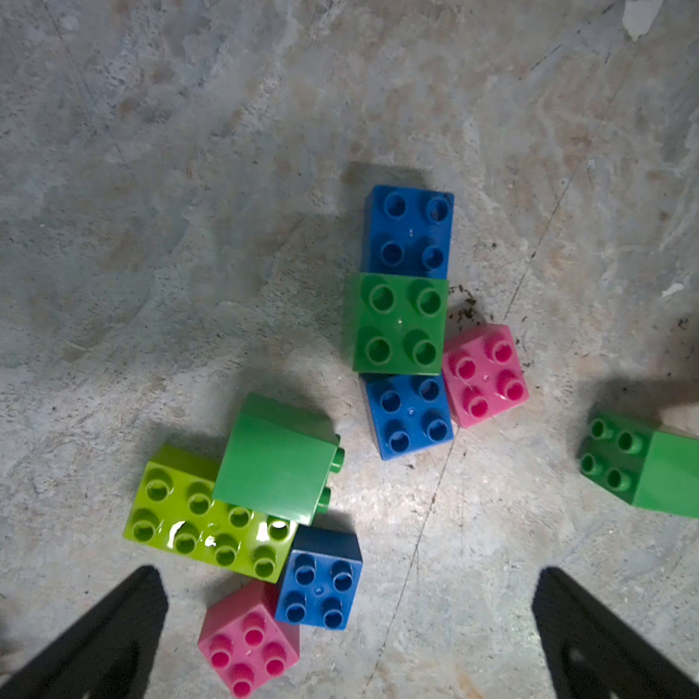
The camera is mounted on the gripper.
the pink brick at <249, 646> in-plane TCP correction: 1.6 in to the left, 3.3 in down
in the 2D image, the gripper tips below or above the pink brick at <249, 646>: above
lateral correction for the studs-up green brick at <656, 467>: right
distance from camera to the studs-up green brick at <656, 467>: 6.5 in
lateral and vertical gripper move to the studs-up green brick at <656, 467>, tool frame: 5.1 in to the right, 1.0 in down
